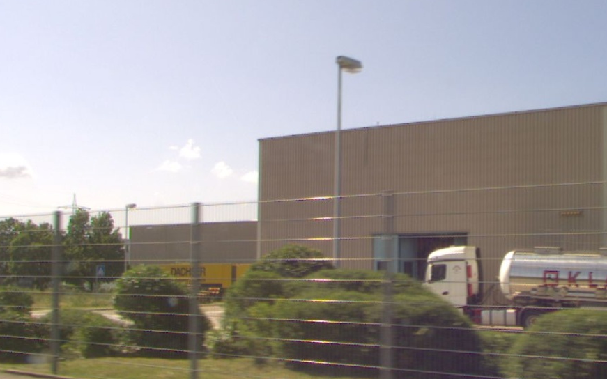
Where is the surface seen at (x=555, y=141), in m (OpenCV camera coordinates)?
(12.23, -2.27, 32.40)

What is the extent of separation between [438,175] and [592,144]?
7910 millimetres

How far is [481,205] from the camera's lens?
34.1 m

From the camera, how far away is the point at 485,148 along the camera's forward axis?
34.4 m

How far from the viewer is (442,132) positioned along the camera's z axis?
35.8 metres

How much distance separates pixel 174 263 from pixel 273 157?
33.9 meters

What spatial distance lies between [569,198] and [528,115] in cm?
445

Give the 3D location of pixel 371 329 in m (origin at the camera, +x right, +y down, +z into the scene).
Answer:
(1.02, 2.00, 10.04)

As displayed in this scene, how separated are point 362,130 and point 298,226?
6.57 m

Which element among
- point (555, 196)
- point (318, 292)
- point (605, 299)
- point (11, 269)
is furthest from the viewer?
point (555, 196)

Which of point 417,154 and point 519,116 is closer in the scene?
point 519,116

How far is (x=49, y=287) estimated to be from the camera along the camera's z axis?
374 inches

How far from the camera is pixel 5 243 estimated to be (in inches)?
400

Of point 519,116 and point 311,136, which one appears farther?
point 311,136

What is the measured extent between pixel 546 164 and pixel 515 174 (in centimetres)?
159

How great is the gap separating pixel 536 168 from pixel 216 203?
27.8 m

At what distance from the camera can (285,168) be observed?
41303 mm

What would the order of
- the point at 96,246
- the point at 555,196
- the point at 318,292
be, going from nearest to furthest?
the point at 96,246, the point at 318,292, the point at 555,196

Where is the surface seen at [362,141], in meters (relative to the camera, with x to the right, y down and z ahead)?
(3.39, -2.56, 38.53)

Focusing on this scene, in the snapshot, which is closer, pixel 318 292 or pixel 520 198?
pixel 318 292

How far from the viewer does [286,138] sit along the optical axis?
41471 millimetres

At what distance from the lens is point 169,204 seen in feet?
27.0

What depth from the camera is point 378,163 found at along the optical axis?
37751mm
